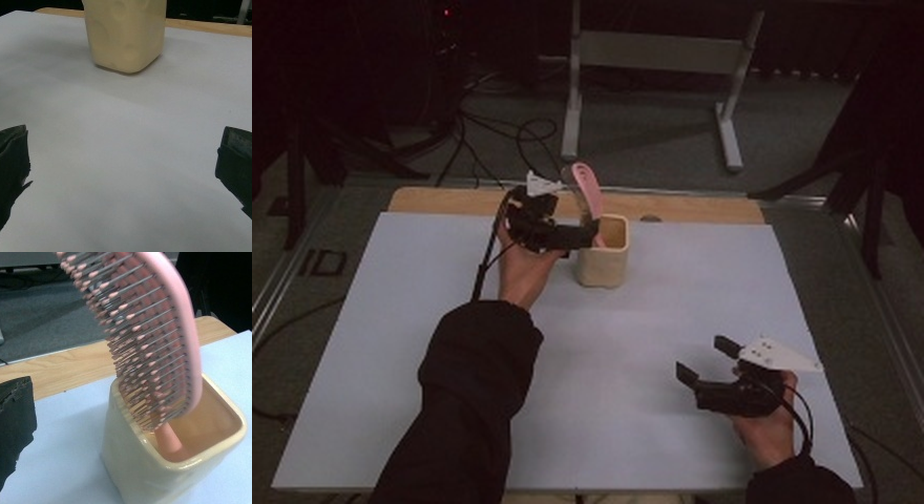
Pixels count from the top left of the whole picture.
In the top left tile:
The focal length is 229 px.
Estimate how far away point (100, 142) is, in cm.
22.0
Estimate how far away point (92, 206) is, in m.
0.173
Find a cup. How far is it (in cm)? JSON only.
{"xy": [126, 31], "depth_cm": 25.4}
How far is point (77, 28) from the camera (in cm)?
44.9
